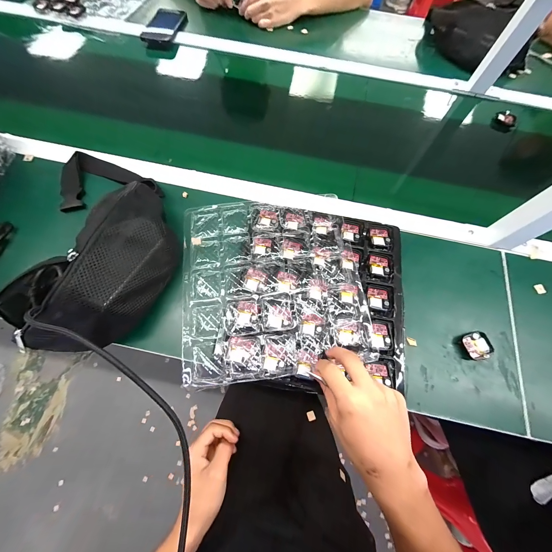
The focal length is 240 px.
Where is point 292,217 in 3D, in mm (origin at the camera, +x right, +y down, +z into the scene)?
(29, -102, 428)

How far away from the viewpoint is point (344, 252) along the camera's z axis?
0.40 m

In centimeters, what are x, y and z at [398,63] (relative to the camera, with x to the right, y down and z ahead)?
(32.9, -57.2, 65.8)

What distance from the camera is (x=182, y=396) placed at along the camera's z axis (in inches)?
37.73

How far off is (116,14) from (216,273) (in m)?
0.82

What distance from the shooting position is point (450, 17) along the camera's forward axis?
636 mm

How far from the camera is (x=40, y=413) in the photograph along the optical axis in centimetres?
91.7

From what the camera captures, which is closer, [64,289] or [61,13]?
[64,289]

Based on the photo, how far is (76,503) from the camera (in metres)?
0.82

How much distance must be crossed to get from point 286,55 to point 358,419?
828 millimetres

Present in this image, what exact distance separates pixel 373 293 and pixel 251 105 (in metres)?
0.98

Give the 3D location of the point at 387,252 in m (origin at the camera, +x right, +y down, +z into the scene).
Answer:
(0.188, -0.040, 0.410)

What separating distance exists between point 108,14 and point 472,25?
36.95 inches

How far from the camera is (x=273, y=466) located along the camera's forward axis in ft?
1.37

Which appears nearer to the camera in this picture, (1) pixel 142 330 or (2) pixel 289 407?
(1) pixel 142 330

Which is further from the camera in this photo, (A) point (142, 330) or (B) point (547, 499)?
(B) point (547, 499)

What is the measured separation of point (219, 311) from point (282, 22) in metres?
0.82

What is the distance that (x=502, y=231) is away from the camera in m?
0.42

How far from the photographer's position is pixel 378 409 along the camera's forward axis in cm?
25.2

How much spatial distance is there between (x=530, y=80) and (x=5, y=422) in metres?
2.00

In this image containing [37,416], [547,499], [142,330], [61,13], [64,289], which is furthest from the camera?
[37,416]

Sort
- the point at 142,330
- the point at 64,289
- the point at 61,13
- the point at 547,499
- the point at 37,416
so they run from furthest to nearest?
the point at 37,416 > the point at 61,13 > the point at 547,499 > the point at 142,330 > the point at 64,289

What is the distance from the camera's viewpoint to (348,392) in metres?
0.26
